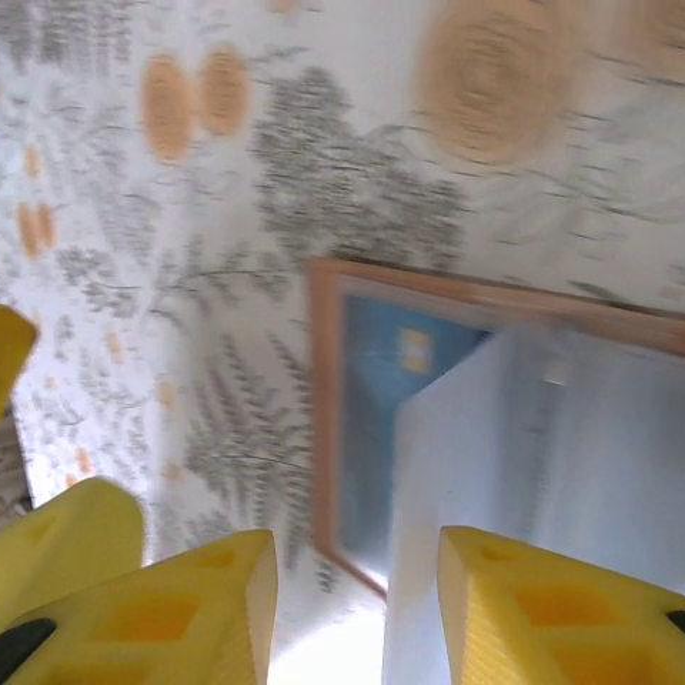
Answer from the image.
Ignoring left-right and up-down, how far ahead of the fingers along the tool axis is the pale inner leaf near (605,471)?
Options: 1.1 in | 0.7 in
1.1 in
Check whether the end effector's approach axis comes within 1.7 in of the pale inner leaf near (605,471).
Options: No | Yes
No
